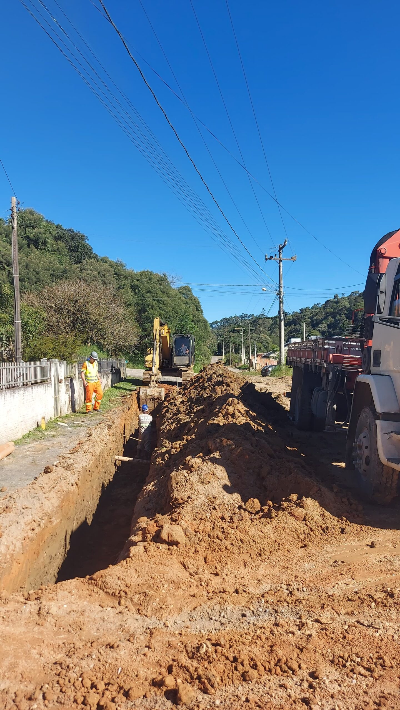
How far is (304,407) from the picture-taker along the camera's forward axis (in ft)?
35.8

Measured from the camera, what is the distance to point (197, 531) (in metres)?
4.54

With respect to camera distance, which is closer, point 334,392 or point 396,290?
point 396,290

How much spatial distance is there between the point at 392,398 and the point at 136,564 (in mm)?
3136

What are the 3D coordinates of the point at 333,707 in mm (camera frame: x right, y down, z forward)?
(683, 1805, 2285)

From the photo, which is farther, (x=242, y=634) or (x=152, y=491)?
(x=152, y=491)

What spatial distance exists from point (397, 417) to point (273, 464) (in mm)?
1729

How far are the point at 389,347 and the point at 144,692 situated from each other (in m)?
4.07

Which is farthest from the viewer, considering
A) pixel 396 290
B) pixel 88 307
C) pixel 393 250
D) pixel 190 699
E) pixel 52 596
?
pixel 88 307

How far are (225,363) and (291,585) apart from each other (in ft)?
203

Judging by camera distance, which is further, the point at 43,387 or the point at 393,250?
the point at 43,387

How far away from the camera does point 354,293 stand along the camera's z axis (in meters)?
66.0

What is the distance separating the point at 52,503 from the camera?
250 inches

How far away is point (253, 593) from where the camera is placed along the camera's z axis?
3.51 meters

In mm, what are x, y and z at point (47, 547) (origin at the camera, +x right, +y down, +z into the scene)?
(-2026, 2570, 5961)

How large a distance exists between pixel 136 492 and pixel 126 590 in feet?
19.8

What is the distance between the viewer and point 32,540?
5504mm

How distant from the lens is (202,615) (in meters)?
3.24

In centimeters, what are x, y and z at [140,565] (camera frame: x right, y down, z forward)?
(-52, 186, 395)

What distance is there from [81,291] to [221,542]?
24.6 meters

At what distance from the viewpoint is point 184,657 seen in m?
2.72

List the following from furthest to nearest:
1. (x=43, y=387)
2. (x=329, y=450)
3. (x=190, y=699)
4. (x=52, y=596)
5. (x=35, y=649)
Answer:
(x=43, y=387), (x=329, y=450), (x=52, y=596), (x=35, y=649), (x=190, y=699)

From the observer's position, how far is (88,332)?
26812mm
